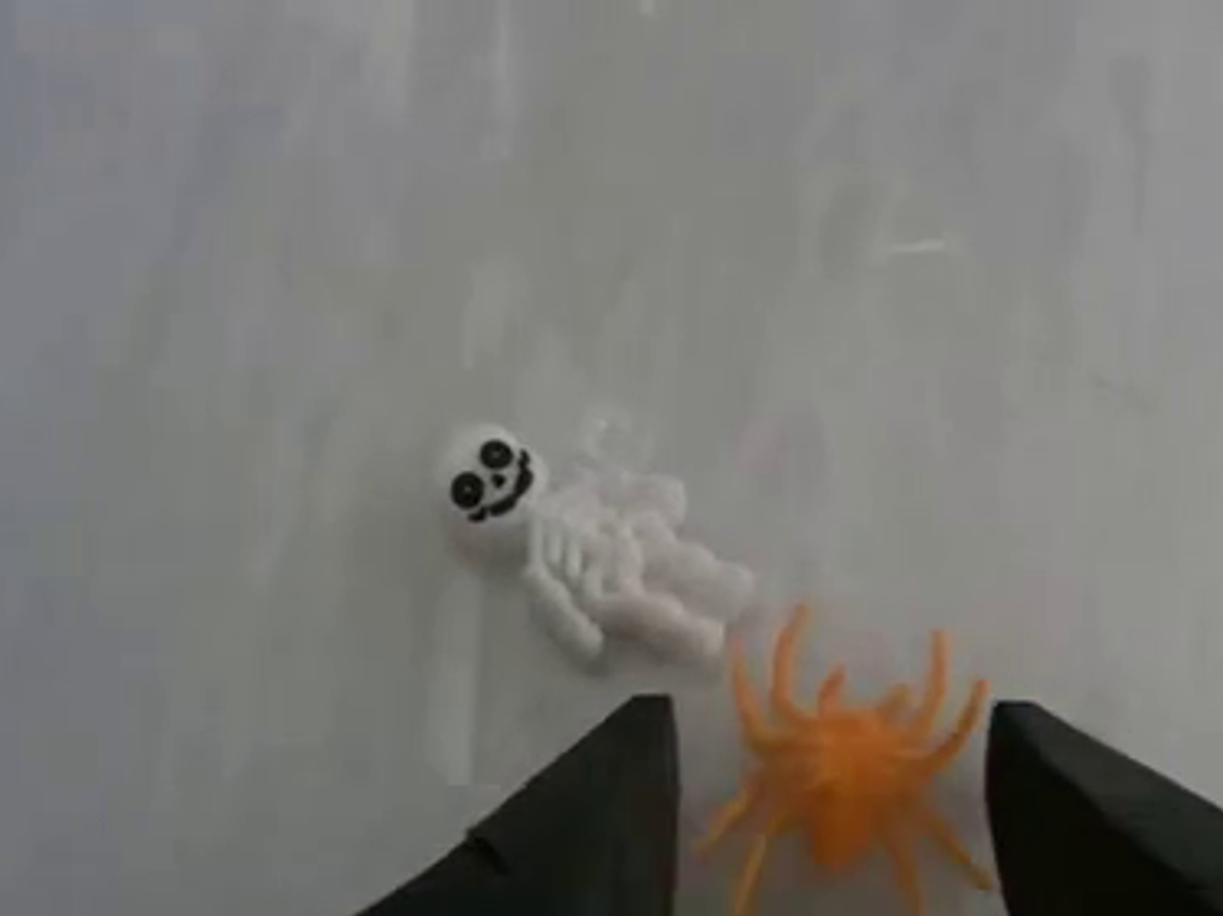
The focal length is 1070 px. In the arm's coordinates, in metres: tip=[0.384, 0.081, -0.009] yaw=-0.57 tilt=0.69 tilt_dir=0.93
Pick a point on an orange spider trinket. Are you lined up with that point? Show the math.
Orange spider trinket: at (842, 790)
Where the gripper would land, going straight down: (855, 765)
Gap right in the picture ≈ -0.001 m
Gap up in the picture ≈ -0.002 m
Picture right, in the arm's axes = (cos(yaw), sin(yaw)) = (cos(-0.57), sin(-0.57)) = (0.842, -0.540)
Picture up, in the arm's axes = (-sin(yaw), cos(yaw)) = (0.540, 0.842)
Move = gap right · picture right + gap up · picture up = -0.001 · (0.842, -0.540) + (-0.002) · (0.540, 0.842) = (-0.002, -0.001) m
Goal = tip + move = (0.384, 0.081) + (-0.002, -0.001) = (0.382, 0.080) m
Distance to move = √((-0.002)² + (-0.001)²) = 0.002 m
Lined up (within 0.02 m)? 0.002 < 0.02, so yes
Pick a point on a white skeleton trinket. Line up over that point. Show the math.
White skeleton trinket: at (590, 547)
Where the gripper would land, going straight down: (855, 765)
Gap right in the picture ≈ -0.028 m
Gap up in the picture ≈ 0.022 m
Picture right, in the arm's axes = (cos(yaw), sin(yaw)) = (cos(-0.57), sin(-0.57)) = (0.842, -0.540)
Picture up, in the arm's axes = (-sin(yaw), cos(yaw)) = (0.540, 0.842)
Move = gap right · picture right + gap up · picture up = -0.028 · (0.842, -0.540) + 0.022 · (0.540, 0.842) = (-0.012, 0.034) m
Goal = tip + move = (0.384, 0.081) + (-0.012, 0.034) = (0.372, 0.115) m
Distance to move = √((-0.012)² + 0.034²) = 0.036 m
Already lined up (within 0.02 m)? 0.036 ≥ 0.02, so no
